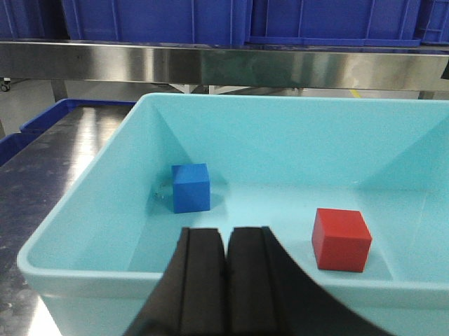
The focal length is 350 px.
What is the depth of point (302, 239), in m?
0.30
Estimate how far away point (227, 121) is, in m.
0.36
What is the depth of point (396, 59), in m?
0.53
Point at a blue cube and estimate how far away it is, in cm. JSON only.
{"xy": [191, 186], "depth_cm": 32.3}
